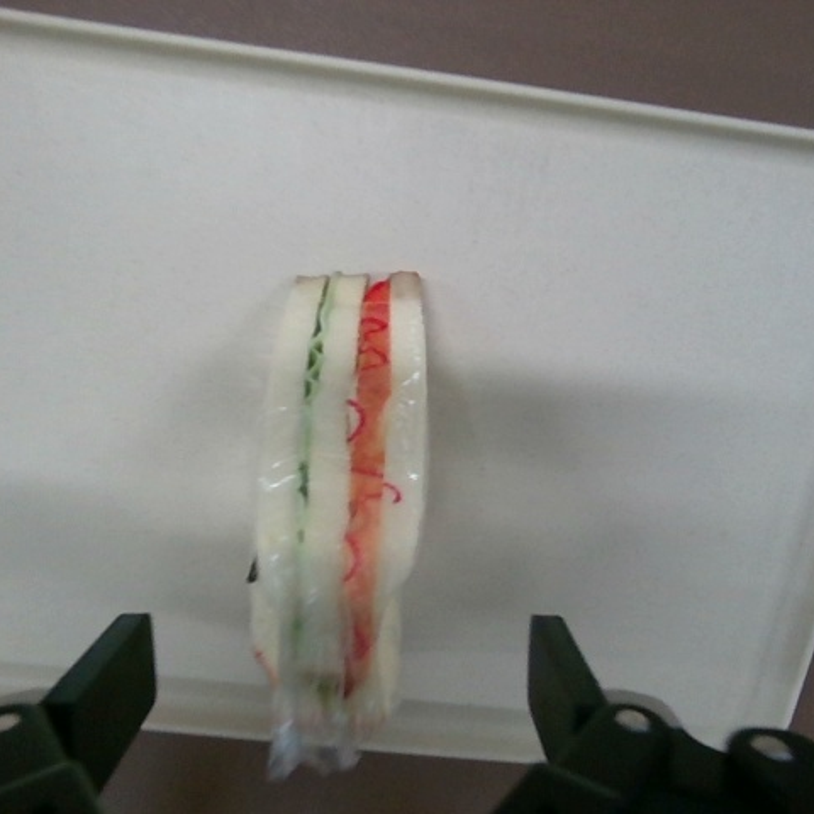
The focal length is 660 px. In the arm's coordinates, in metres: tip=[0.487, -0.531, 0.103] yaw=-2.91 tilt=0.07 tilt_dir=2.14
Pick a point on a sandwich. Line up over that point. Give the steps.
Sandwich: pixel (340, 526)
Going straight down, the gripper lands at: (350, 584)
Offset right in the image ≈ -0.002 m
Offset up in the image ≈ 0.016 m
Image right, in the arm's axes = (cos(yaw), sin(yaw)) = (cos(-2.91), sin(-2.91)) = (-0.973, -0.230)
Image up, in the arm's axes = (-sin(yaw), cos(yaw)) = (0.230, -0.973)
Move = offset right × image right + offset up × image up = -0.002 × (-0.973, -0.230) + 0.016 × (0.230, -0.973) = (0.006, -0.015) m
Target = tip + move = (0.487, -0.531) + (0.006, -0.015) = (0.493, -0.546) m
Distance to move = √(0.006² + (-0.015)²) = 0.016 m
Lined up already (within 0.02 m)? 0.016 < 0.02, so yes
